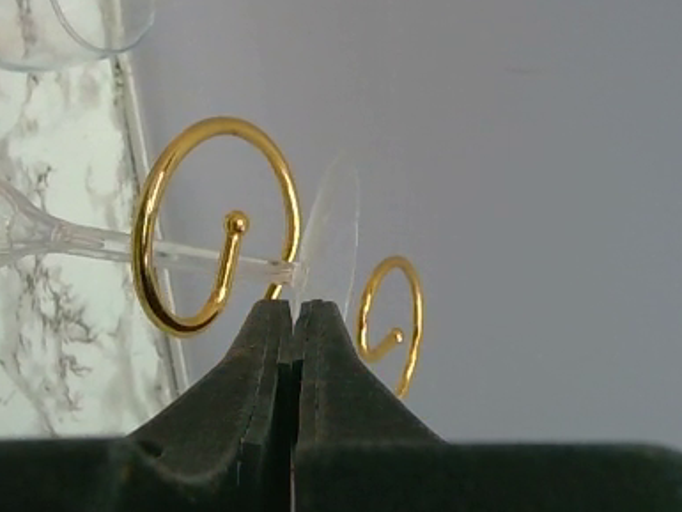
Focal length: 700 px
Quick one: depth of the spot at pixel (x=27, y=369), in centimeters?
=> About 51.7 cm.
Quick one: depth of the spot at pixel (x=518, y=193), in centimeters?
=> About 45.8 cm.
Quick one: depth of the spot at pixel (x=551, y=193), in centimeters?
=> About 44.8 cm.
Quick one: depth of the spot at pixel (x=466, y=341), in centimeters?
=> About 52.4 cm.
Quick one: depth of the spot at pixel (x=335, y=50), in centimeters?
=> About 48.0 cm.
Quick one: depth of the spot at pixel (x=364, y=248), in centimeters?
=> About 53.7 cm.
